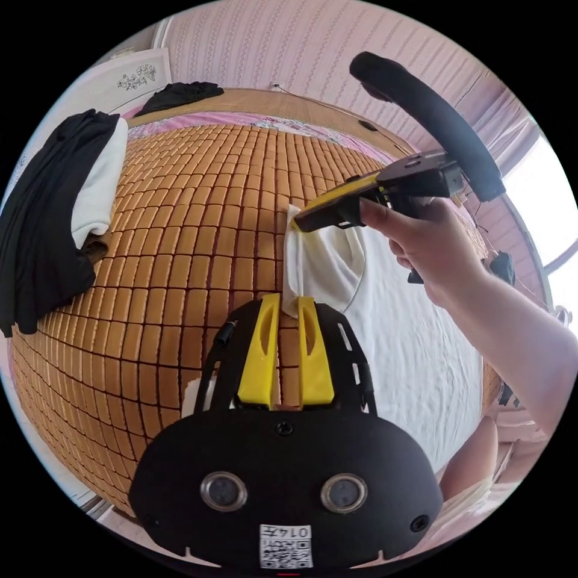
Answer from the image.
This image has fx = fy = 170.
the spot at 398,379 z distance from camera	19.4 cm
nearest pick (the spot at 238,191, the spot at 340,391)	the spot at 340,391
the spot at 206,250 depth	18.5 cm
farther from viewpoint the spot at 245,182 vs the spot at 257,364	the spot at 245,182
the spot at 418,390 distance from lens	19.5 cm
distance between the spot at 206,250 and the spot at 398,379	30.7 cm
